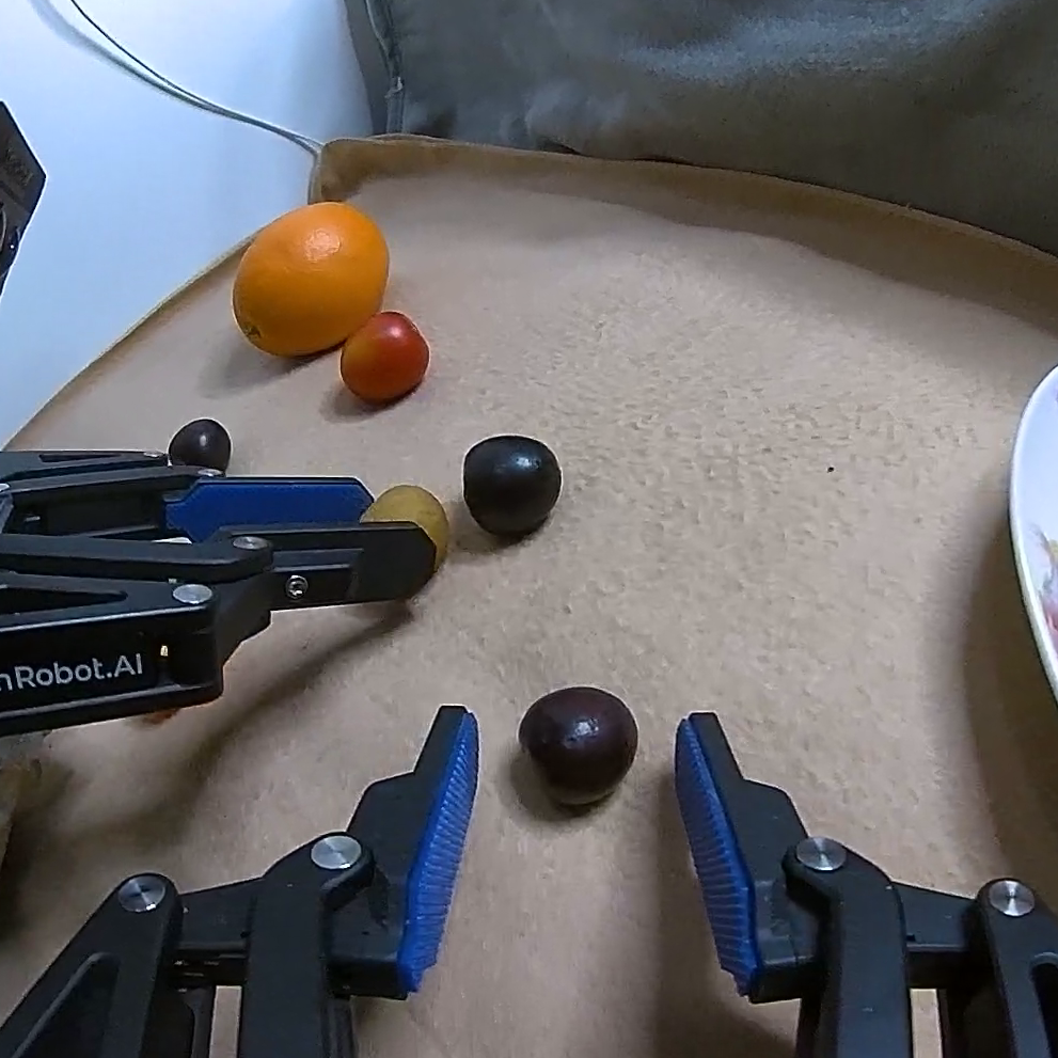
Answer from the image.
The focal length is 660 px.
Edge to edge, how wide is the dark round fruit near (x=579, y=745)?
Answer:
0.022 m
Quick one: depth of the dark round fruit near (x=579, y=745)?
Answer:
0.122 m
